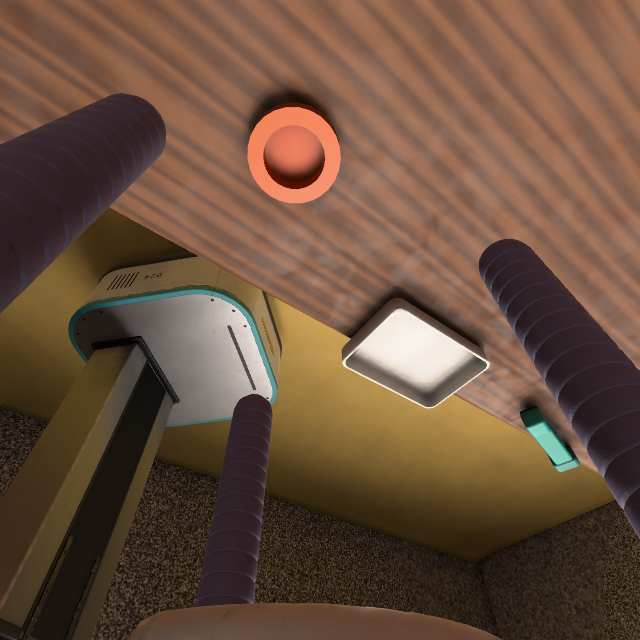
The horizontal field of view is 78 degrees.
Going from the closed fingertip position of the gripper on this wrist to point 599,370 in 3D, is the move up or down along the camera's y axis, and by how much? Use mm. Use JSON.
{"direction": "down", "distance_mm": 24}

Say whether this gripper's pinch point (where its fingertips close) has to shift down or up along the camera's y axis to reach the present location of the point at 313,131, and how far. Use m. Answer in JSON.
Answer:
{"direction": "up", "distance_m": 0.115}

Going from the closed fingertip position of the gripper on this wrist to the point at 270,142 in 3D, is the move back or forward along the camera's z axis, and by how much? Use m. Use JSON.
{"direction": "forward", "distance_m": 0.149}

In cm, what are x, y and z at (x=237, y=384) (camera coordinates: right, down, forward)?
(-24.0, 18.8, 115.5)

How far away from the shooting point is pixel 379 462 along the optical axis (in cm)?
188.3

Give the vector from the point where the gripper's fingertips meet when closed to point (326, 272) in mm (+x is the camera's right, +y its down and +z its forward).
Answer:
(12, -29, 218)

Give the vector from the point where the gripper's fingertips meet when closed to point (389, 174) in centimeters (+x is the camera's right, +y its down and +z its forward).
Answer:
(5.9, -9.8, 16.4)

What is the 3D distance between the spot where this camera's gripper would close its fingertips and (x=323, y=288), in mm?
230

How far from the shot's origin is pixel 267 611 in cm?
3.6

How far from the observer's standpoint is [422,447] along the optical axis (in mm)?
1810

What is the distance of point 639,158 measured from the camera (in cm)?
29.8

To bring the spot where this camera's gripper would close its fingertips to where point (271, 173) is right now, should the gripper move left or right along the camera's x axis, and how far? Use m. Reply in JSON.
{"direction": "left", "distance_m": 0.030}

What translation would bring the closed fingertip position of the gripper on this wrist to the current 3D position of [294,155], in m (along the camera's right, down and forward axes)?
(-0.013, -0.108, 0.154)

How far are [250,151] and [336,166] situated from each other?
61mm

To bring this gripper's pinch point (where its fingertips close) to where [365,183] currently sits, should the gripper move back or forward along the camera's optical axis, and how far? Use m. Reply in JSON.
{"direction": "forward", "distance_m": 0.168}

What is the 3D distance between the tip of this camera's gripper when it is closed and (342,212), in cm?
19.8

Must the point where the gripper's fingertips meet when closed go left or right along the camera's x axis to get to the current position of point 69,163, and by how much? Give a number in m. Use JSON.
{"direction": "left", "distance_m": 0.035}

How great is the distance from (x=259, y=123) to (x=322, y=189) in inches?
2.44

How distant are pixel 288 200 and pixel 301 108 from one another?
0.064 m

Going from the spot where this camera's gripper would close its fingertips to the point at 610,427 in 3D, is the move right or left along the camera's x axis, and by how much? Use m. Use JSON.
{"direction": "right", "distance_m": 0.059}
